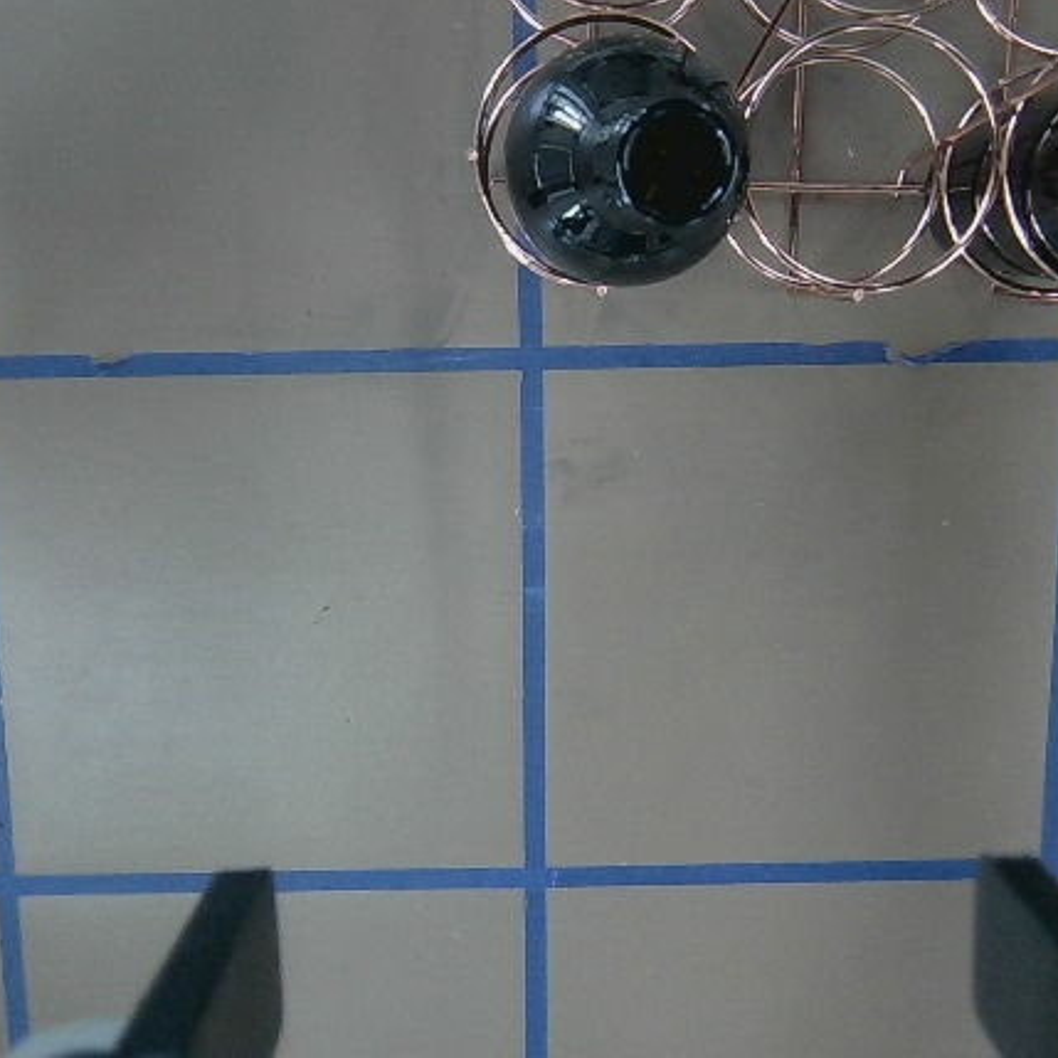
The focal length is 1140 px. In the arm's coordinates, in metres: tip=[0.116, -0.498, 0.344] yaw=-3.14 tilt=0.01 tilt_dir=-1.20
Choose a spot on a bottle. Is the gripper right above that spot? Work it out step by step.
Bottle: at (622, 131)
Where the gripper would land: (565, 532)
Gap right in the image ~ 0.007 m
Gap up in the image ~ 0.121 m
Image right, in the arm's axes = (cos(yaw), sin(yaw)) = (cos(-3.14), sin(-3.14)) = (-1.000, -0.002)
Image up, in the arm's axes = (-sin(yaw), cos(yaw)) = (0.002, -1.000)
Move = gap right * image right + gap up * image up = 0.007 * (-1.000, -0.002) + 0.121 * (0.002, -1.000) = (-0.007, -0.121) m
Goal = tip + move = (0.116, -0.498) + (-0.007, -0.121) = (0.109, -0.619) m
Distance to move = sqrt((-0.007)**2 + (-0.121)**2) = 0.121 m
Lined up (within 0.02 m)? 0.121 >= 0.02, so no
